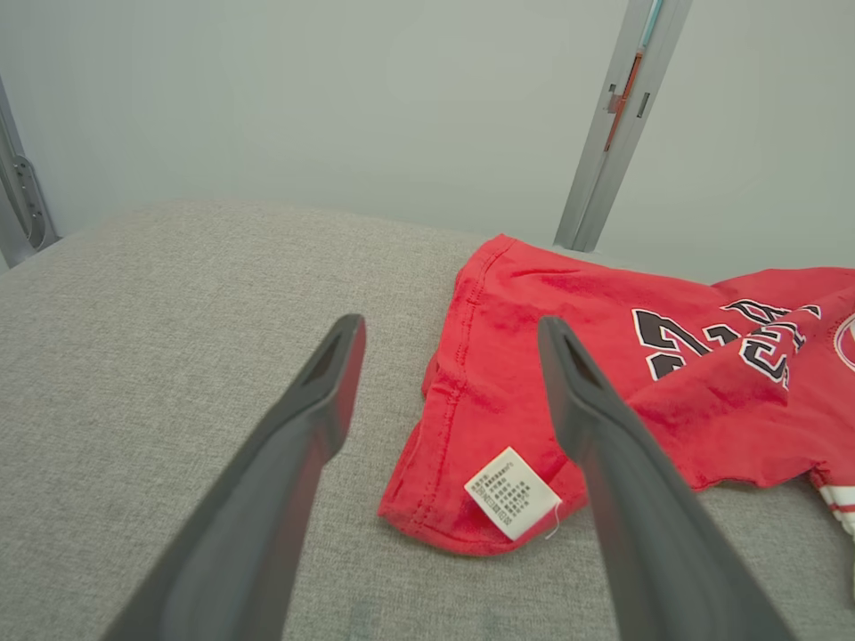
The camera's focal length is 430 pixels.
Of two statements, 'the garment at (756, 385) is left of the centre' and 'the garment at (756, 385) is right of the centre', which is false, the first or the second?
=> the first
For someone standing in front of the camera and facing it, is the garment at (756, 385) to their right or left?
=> left
